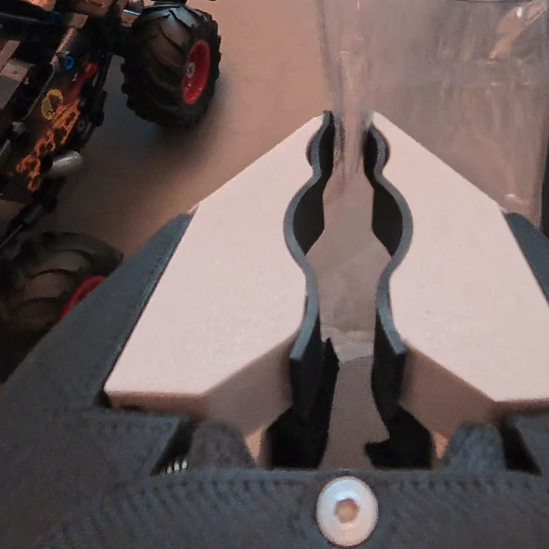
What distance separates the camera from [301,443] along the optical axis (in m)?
0.22

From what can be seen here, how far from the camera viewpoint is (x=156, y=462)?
6.6 centimetres

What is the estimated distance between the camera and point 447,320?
0.07 meters

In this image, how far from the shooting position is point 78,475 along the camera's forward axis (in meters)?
0.07

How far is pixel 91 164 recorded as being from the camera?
247mm

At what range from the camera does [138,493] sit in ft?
0.19

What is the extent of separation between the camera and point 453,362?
0.224 ft

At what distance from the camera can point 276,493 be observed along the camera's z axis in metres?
0.06
